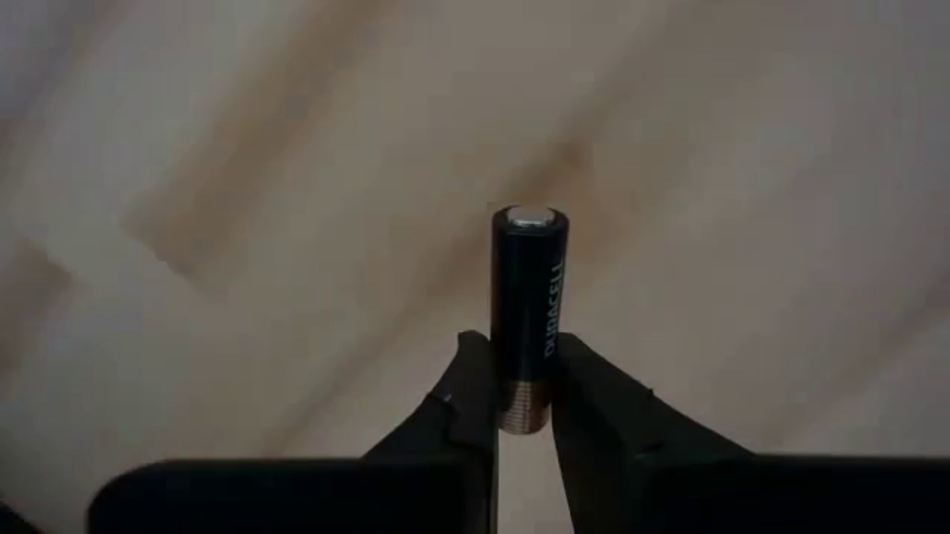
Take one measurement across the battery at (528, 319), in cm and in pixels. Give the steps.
Actual size ≈ 4.5 cm
Edges: (527, 434), (530, 207)
Size in pixels = √((530 - 527)² + (434 - 207)²) = 227 px
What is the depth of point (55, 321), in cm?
18.0
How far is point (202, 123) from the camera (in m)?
0.16
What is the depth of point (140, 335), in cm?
18.0
